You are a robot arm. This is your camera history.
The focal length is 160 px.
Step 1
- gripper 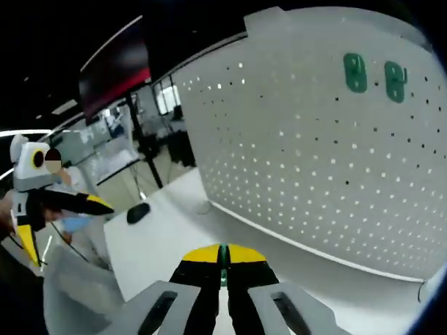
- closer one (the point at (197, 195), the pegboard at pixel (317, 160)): The pegboard at pixel (317, 160).
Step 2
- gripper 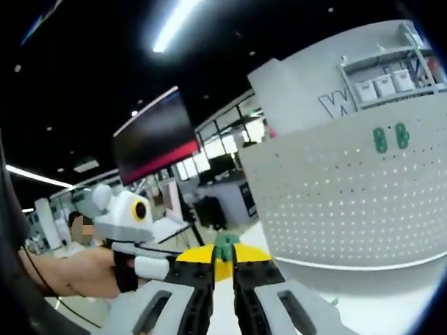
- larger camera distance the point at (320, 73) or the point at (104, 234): The point at (320, 73).
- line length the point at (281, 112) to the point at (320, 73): 107.1 cm.
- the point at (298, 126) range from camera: 243.5 cm.
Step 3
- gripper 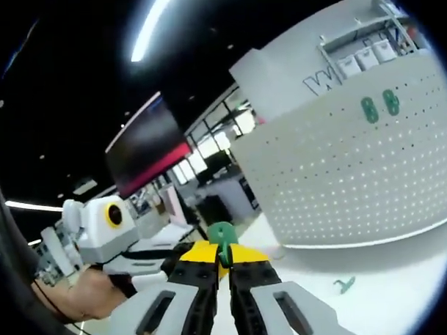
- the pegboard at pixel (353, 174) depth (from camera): 22.3 cm.
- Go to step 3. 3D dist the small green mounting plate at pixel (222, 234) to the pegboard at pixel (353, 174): 27.5 cm.
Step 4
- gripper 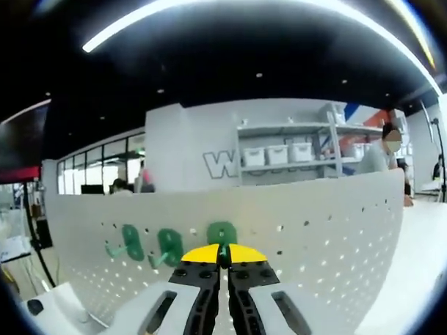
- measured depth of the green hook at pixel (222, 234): 12.8 cm.
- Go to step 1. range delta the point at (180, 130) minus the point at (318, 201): 251.1 cm.
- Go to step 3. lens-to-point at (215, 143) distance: 479.8 cm.
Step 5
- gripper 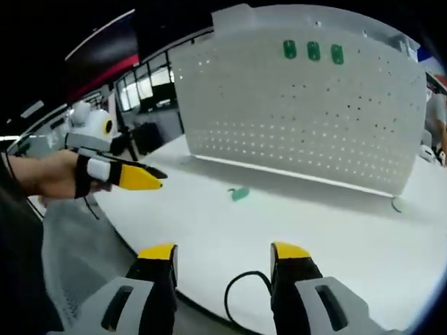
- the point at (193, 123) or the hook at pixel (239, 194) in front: The hook at pixel (239, 194).
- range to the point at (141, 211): 33.8 cm.
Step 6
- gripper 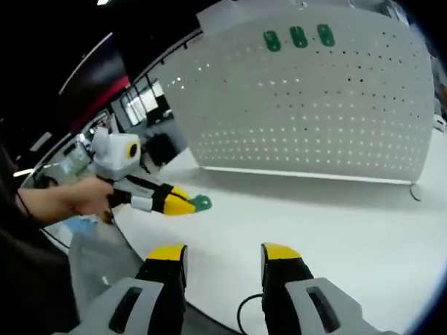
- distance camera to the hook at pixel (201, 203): 23.0 cm.
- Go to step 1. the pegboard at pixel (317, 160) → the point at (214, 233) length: 28.8 cm.
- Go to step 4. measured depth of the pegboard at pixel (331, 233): 11.8 cm.
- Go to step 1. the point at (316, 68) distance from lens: 12.5 cm.
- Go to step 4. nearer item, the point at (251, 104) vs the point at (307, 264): The point at (307, 264).
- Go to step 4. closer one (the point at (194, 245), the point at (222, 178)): The point at (194, 245).
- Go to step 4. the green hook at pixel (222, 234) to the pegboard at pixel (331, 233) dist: 11.0 cm.
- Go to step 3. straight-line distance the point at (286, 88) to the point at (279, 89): 13.7 cm.
